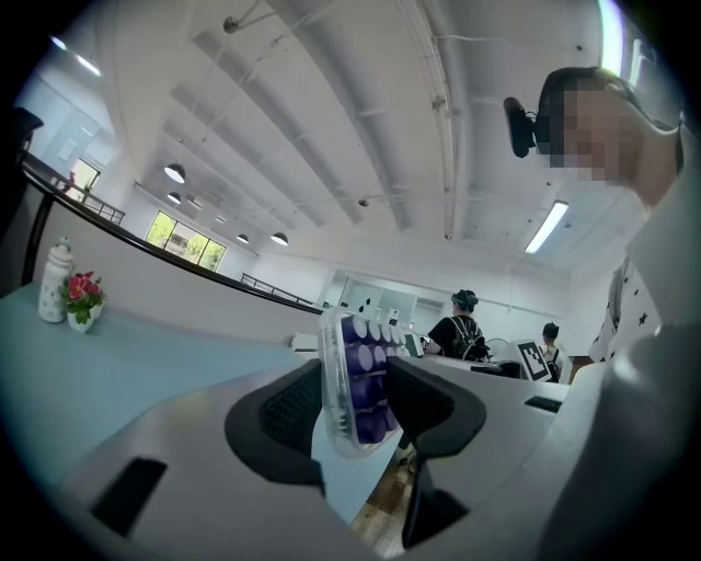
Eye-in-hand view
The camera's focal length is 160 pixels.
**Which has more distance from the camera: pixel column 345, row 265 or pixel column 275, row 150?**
pixel column 345, row 265

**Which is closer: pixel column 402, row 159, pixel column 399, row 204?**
pixel column 402, row 159

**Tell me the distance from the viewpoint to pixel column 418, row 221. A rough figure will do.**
about 357 cm

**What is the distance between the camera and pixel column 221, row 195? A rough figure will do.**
about 442 cm

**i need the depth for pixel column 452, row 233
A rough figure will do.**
about 306 cm

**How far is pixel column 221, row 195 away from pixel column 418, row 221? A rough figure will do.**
about 617 cm

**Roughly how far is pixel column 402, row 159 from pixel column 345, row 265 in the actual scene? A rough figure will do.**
about 282 cm

